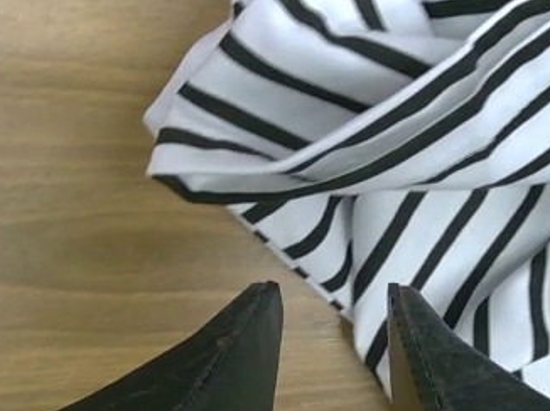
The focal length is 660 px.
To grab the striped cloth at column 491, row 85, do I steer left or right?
right
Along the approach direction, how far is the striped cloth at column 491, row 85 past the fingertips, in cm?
4.9
